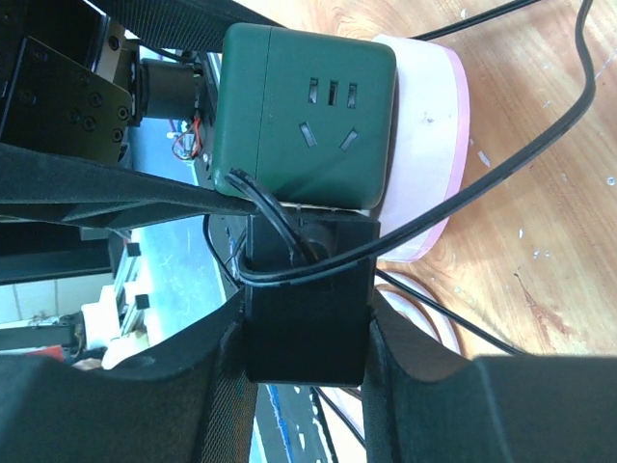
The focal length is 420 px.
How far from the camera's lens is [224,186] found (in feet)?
0.438

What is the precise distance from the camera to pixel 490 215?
0.614 feet

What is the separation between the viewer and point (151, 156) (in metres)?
0.728

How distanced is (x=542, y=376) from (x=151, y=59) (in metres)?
0.497

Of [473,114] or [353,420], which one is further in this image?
[473,114]

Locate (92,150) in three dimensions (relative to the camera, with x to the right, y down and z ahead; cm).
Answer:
(-8.9, -3.3, 17.4)

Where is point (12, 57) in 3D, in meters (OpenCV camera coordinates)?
(-0.096, -0.057, 0.139)

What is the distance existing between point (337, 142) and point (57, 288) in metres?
4.794

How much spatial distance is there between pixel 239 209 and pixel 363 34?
165 mm

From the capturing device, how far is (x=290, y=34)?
129 millimetres

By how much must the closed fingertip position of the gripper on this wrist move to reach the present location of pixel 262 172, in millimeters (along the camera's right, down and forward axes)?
(-16, -37, -19)

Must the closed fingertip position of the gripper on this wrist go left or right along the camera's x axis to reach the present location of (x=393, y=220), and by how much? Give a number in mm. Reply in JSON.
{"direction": "right", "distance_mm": 30}

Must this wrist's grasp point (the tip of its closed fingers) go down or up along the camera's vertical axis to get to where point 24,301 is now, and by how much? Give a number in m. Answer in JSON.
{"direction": "down", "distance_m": 0.631}

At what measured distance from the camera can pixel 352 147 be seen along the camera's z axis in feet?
0.434

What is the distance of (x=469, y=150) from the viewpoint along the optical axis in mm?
193

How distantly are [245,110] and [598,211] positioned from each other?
133mm

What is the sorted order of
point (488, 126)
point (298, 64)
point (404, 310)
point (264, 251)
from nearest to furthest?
point (264, 251) → point (298, 64) → point (488, 126) → point (404, 310)

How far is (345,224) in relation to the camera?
10.2cm

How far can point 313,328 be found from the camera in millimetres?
97

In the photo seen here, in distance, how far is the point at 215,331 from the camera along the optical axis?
89mm

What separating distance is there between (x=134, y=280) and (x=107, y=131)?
835 millimetres

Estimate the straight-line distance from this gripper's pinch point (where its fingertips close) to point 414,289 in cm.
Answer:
9.9

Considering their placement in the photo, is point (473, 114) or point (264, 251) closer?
point (264, 251)

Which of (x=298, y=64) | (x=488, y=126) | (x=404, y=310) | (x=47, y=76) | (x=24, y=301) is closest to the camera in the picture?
(x=298, y=64)

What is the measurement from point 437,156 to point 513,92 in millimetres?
60

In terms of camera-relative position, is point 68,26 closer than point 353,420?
No

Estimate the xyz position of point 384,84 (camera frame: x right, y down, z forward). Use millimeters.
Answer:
(25, -48, 133)
